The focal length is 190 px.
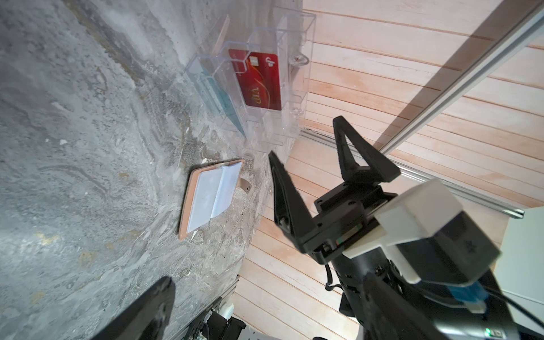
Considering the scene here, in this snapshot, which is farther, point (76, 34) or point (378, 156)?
point (378, 156)

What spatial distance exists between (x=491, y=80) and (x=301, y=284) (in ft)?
2.778

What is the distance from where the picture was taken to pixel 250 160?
1.475 ft

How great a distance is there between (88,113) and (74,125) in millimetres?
11

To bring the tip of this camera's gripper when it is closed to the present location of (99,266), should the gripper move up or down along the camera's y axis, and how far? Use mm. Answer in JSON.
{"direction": "down", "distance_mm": 32}

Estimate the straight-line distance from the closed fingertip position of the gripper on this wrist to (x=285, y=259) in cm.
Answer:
84.2

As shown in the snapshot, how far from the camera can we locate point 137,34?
5.45 inches

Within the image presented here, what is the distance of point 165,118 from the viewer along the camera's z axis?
0.188 metres

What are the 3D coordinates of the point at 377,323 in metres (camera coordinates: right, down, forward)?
(0.048, 0.060, 0.082)

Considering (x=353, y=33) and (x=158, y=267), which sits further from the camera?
(x=353, y=33)

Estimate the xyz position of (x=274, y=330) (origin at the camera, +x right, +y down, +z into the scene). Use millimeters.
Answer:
(35, 633, 822)

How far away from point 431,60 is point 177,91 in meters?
0.552

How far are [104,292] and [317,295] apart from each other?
832 millimetres

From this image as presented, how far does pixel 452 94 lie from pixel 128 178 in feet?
2.077

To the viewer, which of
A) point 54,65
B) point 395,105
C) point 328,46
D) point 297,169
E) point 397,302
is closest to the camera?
point 397,302

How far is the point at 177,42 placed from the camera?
0.170 m

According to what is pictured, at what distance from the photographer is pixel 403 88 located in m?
0.529

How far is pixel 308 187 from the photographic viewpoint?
92.1 centimetres

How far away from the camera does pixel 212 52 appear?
212mm

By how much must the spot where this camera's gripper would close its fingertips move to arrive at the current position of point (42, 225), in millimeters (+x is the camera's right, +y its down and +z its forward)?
(-152, -18, 33)

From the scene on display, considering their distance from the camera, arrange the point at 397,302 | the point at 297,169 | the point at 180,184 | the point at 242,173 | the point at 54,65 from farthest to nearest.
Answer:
the point at 297,169
the point at 242,173
the point at 180,184
the point at 54,65
the point at 397,302

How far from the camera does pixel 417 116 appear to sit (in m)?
0.541

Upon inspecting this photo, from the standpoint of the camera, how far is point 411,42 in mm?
419

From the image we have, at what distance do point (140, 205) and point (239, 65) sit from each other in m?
0.177

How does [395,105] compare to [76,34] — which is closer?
[76,34]

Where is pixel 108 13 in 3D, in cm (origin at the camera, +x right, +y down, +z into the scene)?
(-10.0, -9.5, 12.0)

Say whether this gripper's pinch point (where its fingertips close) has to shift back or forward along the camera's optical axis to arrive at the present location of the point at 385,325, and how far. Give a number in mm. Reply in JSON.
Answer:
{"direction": "back", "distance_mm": 18}
